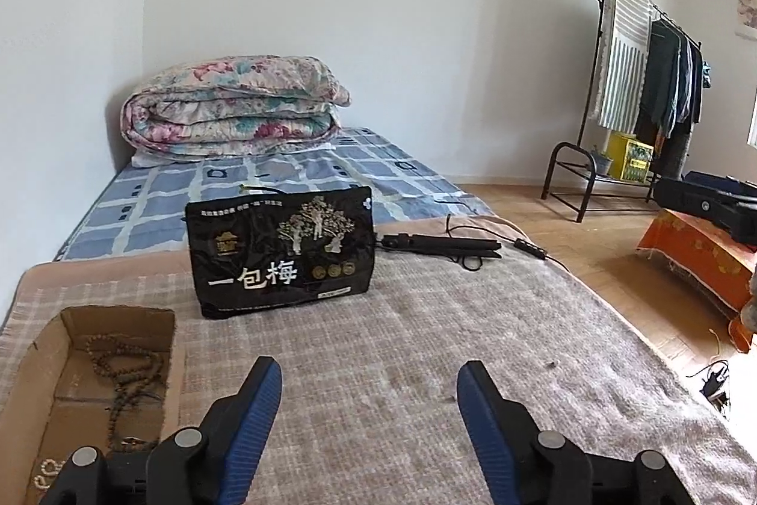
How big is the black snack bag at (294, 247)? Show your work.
True size ≈ 23.3 cm
Edges: (190, 262), (374, 236)
Size in the image = √((374 - 190)² + (262 - 236)²) = 186 px
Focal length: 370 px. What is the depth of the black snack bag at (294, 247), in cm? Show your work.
Distance = focal length × true size / size in the image = 370 × 23.3 / 186 = 46.3 cm
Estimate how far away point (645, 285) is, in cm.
125.5
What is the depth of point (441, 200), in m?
0.906
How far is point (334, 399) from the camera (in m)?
0.358
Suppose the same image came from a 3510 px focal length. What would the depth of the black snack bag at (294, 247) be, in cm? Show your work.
Distance = focal length × true size / size in the image = 3510 × 23.3 / 186 = 439.7 cm
